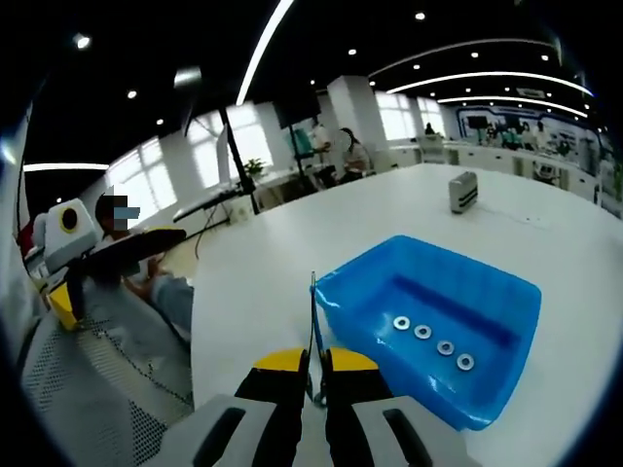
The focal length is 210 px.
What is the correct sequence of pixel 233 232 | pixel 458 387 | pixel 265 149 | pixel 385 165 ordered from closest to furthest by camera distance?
pixel 458 387 → pixel 233 232 → pixel 385 165 → pixel 265 149

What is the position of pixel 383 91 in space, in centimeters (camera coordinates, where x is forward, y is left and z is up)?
(415.5, -187.1, 430.9)

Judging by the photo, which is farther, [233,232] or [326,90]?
[326,90]

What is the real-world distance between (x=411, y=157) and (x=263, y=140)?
2983mm

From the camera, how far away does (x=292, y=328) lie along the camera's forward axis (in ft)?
0.66

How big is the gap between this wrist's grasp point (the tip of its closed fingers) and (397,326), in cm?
8.0

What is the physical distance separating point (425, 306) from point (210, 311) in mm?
269

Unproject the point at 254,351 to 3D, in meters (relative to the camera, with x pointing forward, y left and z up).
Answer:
(0.181, 0.060, -0.102)

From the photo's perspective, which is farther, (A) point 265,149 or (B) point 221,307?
(A) point 265,149

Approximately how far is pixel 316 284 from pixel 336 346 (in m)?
0.06

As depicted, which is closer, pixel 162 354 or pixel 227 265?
pixel 162 354

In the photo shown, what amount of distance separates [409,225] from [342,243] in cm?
13.2

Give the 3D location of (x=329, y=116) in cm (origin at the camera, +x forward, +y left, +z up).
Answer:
(408.4, -35.3, 313.2)

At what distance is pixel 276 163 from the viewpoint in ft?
13.63

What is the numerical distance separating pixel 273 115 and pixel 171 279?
4360mm

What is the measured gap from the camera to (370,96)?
10.863 ft

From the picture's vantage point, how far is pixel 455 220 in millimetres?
318

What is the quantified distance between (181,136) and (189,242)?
2257mm

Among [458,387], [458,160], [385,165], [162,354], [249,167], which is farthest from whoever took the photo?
[385,165]

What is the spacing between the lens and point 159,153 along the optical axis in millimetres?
2985

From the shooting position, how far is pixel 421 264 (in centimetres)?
19.0

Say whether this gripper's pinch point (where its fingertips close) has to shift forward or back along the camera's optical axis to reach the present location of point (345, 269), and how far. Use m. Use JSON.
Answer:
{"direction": "forward", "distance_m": 0.059}

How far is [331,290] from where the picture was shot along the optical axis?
17.8 cm

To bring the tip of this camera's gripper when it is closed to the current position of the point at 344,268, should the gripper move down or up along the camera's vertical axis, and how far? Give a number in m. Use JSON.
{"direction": "up", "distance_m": 0.045}

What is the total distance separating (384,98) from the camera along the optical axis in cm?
423.5

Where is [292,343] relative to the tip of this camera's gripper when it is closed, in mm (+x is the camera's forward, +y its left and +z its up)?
(58, 25, -29)

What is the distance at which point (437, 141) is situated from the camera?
212.7 cm
